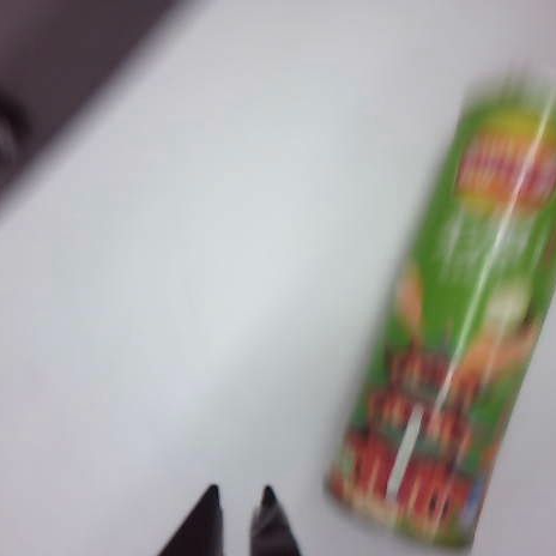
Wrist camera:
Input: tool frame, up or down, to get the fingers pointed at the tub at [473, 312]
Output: down
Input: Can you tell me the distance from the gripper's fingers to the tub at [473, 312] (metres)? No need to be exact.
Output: 0.16
